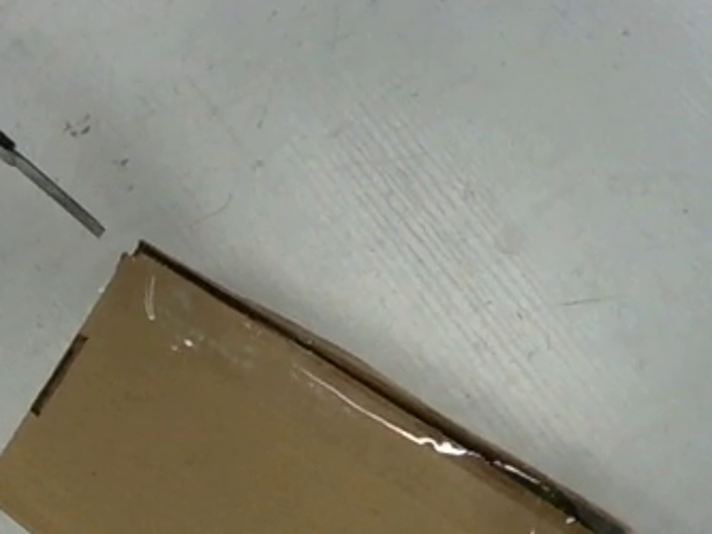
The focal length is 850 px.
measured depth of the surface at (524, 500) (mm): 236
viewer distance to the surface at (112, 507) (mm): 260
farther object (the surface at (321, 372) | the surface at (291, 139)): surface at (291, 139)
the surface at (420, 428) distance from viewpoint (mm): 247
depth reading for the surface at (413, 443) (mm): 246
sensor-to-surface at (614, 447) distance (mm): 274
